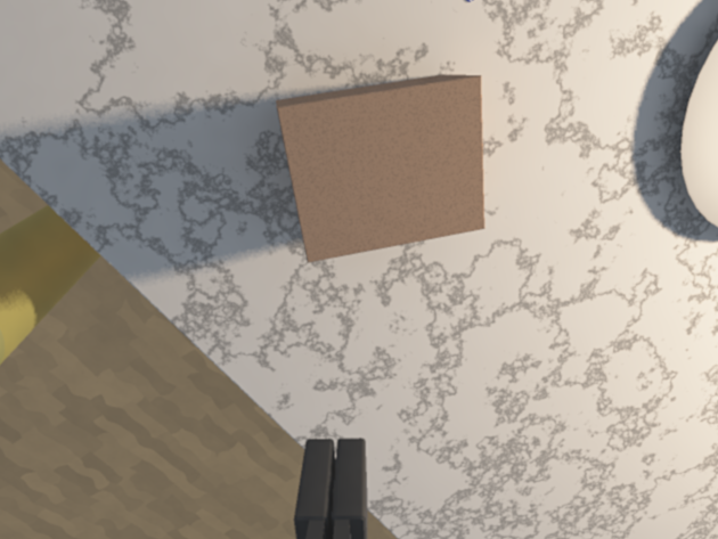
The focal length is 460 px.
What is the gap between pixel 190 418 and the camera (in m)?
1.257

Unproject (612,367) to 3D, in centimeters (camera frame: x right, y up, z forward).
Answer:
(29.6, -11.4, 53.7)

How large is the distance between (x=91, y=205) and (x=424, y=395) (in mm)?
369

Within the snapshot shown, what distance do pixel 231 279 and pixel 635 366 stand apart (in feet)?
1.539

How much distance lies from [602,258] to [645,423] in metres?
0.260

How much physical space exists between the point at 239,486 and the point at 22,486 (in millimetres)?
572

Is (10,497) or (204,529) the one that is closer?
(10,497)

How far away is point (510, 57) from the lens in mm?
381

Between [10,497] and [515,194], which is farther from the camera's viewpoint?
[10,497]

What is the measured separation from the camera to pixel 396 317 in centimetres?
46.1

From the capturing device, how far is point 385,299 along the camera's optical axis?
451 millimetres

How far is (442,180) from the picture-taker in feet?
1.084

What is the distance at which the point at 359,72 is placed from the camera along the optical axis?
0.367 meters

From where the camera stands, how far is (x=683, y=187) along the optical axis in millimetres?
458

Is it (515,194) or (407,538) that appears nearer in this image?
(515,194)

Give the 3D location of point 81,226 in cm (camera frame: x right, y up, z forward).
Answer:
(-22.6, 3.5, 37.7)

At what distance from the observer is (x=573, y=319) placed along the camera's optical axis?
50.0 centimetres

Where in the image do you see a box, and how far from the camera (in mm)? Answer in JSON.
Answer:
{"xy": [385, 163], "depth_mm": 319}
